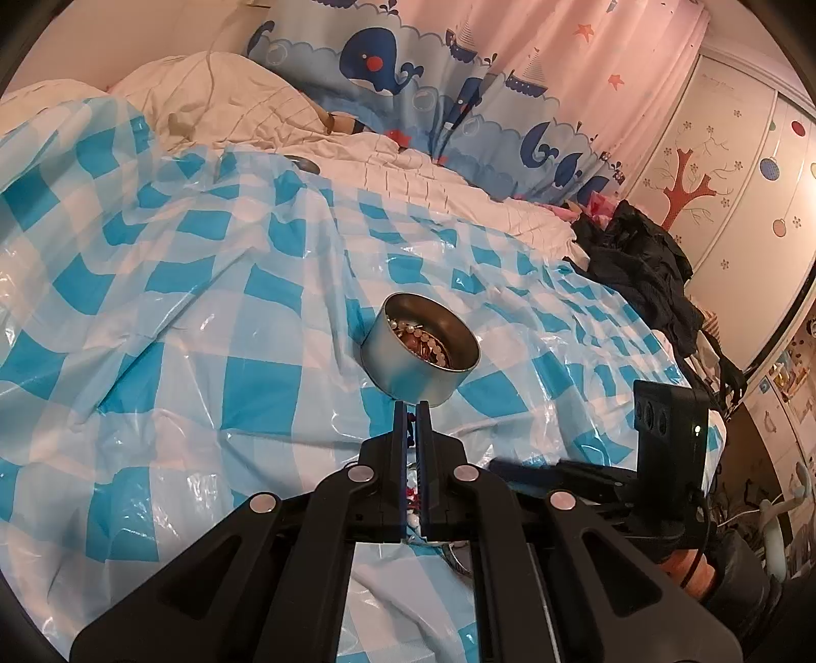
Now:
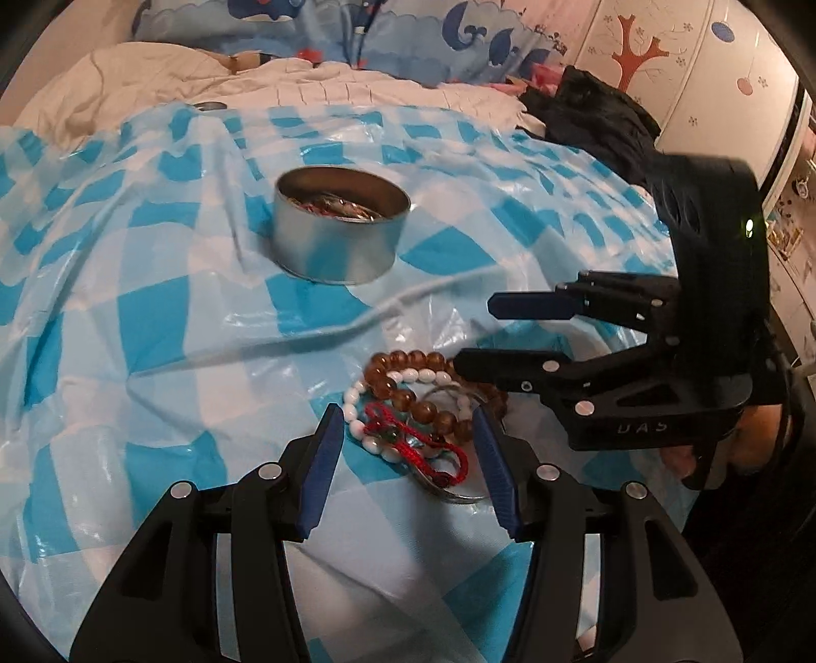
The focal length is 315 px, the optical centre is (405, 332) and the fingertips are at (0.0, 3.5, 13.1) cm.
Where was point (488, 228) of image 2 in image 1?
[527, 378]
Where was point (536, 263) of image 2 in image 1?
[555, 415]
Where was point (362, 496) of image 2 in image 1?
[414, 563]
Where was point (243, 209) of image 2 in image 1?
[344, 311]
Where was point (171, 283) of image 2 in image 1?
[282, 367]
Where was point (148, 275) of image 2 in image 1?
[261, 350]
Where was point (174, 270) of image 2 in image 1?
[286, 356]
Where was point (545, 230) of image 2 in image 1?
[569, 389]
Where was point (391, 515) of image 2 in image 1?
[431, 578]
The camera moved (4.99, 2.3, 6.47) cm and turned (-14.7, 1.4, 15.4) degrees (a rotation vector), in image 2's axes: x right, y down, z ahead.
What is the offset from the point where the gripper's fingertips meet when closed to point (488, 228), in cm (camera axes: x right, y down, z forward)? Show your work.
In image 1: (527, 378)
Lens distortion: too large to triangulate
Depth ≈ 25.9 cm
Right of the camera ≈ 7.3 cm
Down from the camera ≈ -9.1 cm
From the fingertips = (right, down, depth) - fingertips = (7.3, -9.1, 25.9) - (0.0, 3.5, 13.1) = (7.3, -12.6, 12.8) cm
If I closed now, would that point be between the fingertips? no
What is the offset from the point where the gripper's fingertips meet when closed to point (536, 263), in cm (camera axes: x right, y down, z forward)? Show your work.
In image 1: (555, 415)
Lens distortion: too large to triangulate
Depth ≈ 25.9 cm
Right of the camera ≈ 11.7 cm
Down from the camera ≈ -6.1 cm
From the fingertips = (right, down, depth) - fingertips = (11.7, -6.1, 25.9) - (0.0, 3.5, 13.1) = (11.7, -9.6, 12.8) cm
If I closed now, would that point be between the fingertips? no
